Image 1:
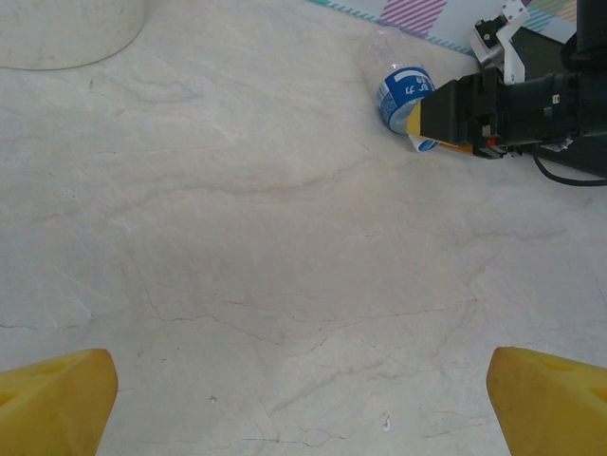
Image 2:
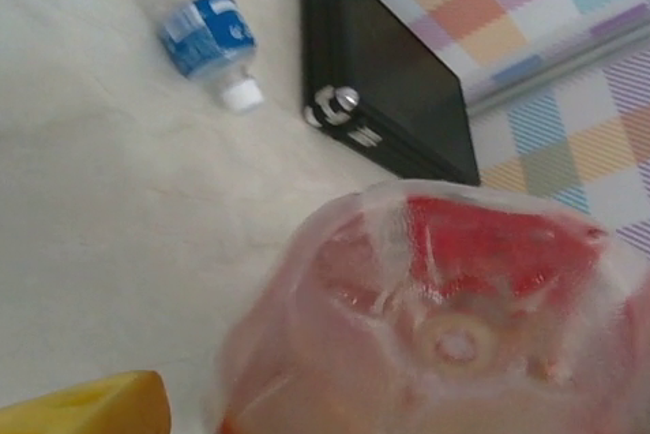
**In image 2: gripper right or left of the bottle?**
Right.

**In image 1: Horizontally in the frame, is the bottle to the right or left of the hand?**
Right.

